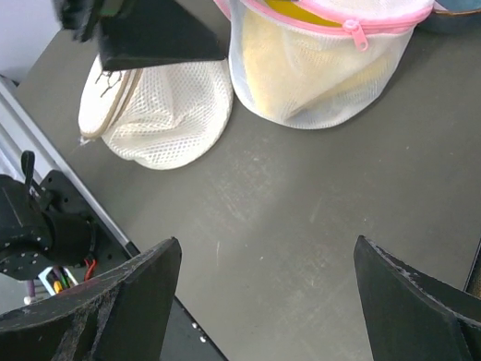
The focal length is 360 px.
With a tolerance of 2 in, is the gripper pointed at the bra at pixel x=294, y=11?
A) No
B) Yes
B
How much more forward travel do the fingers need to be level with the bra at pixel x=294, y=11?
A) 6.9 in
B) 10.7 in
A
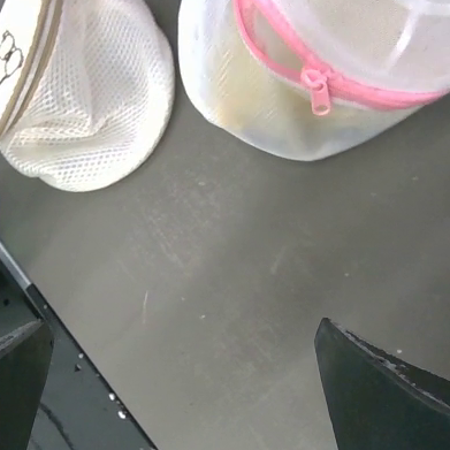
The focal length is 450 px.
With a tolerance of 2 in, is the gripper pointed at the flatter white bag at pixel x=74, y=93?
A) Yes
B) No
B
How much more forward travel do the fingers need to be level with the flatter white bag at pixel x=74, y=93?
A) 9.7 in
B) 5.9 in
A
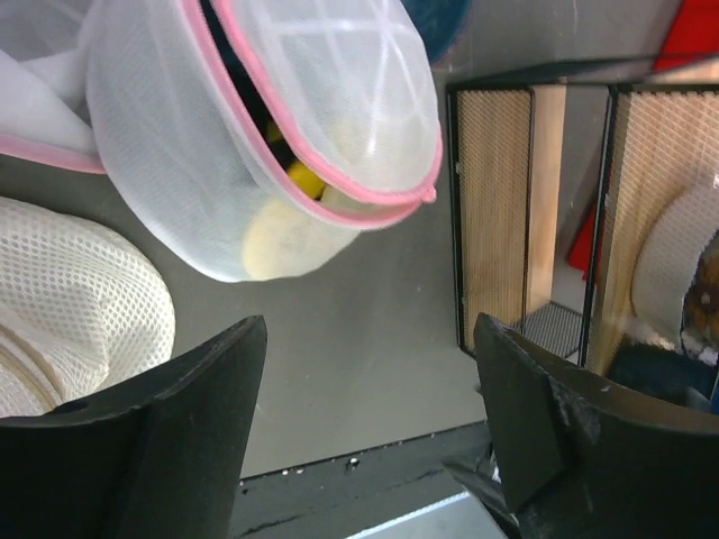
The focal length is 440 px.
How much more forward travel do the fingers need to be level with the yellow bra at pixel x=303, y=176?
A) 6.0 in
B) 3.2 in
B
